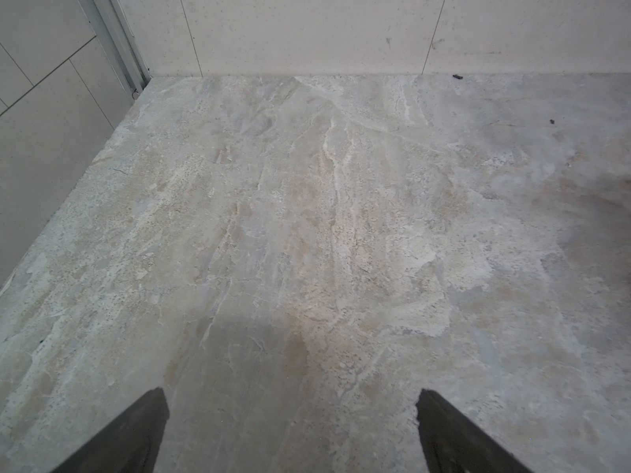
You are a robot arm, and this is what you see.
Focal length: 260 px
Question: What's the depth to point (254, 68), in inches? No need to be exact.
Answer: 13 in from the camera.

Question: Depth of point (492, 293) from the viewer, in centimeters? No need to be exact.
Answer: I'd say 17 cm.

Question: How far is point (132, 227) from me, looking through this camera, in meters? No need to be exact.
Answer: Somewhere near 0.20 m.

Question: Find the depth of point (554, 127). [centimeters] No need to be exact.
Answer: About 27 cm.

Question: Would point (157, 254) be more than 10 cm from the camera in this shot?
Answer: Yes

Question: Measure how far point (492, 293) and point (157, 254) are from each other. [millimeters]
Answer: I'd say 229 mm.

